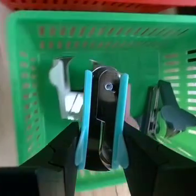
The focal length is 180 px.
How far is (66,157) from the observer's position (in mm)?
65

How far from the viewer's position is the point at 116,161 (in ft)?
0.308

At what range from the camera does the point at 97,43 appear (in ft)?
0.504

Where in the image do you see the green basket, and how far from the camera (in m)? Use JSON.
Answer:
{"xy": [28, 87], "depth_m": 0.123}

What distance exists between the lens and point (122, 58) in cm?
17.7

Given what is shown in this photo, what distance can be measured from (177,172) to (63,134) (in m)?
0.053

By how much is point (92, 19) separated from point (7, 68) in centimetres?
8.9

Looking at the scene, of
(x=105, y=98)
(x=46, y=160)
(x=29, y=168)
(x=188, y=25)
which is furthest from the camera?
(x=188, y=25)

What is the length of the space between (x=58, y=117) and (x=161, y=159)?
11.4 cm

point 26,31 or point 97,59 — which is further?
point 97,59

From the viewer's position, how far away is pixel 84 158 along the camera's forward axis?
0.296 ft

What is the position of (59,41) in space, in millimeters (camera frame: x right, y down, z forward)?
(-31, -45, 140)

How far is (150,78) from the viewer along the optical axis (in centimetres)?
18.6

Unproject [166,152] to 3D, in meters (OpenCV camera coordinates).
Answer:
(0.026, 0.021, 0.071)

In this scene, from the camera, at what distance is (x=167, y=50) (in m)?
0.179

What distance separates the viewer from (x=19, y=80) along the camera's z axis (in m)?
0.105

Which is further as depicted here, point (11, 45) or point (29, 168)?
point (11, 45)

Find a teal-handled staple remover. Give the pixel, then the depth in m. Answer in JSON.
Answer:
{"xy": [103, 109], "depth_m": 0.093}

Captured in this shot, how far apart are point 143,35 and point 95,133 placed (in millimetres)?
97
